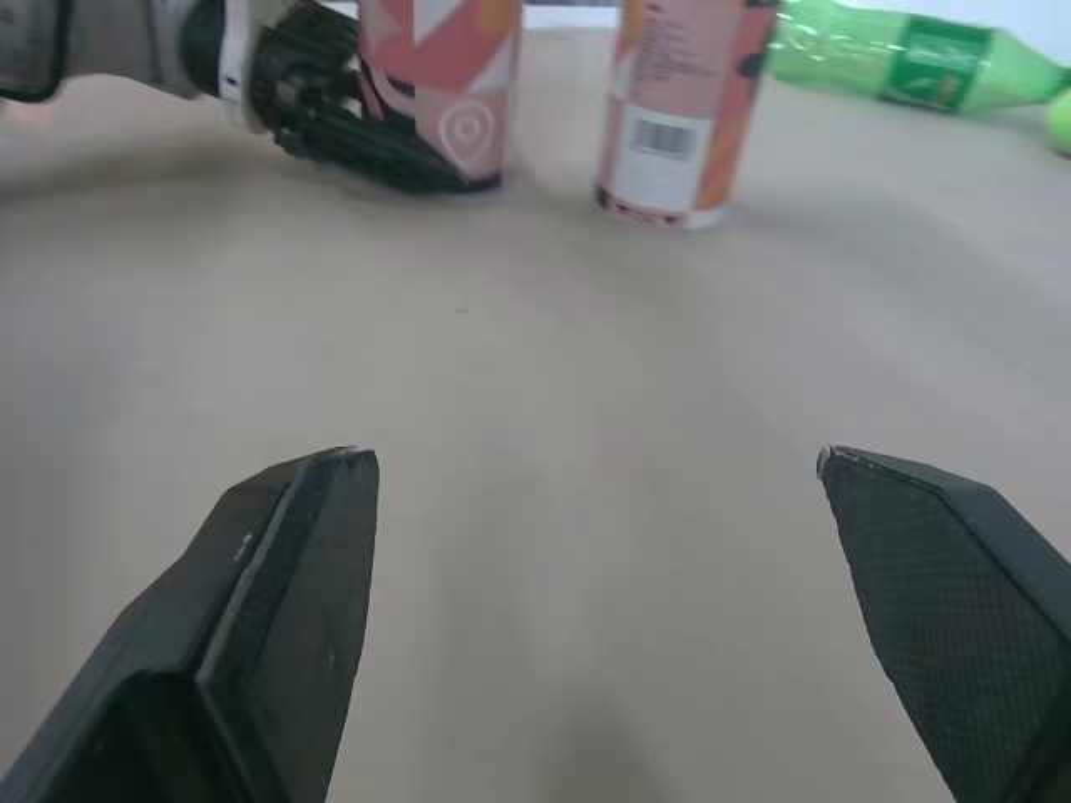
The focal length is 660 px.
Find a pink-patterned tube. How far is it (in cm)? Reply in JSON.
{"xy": [437, 57], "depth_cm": 27.4}
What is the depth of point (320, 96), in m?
0.284
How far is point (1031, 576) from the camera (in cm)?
6.2
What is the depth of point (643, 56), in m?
0.266
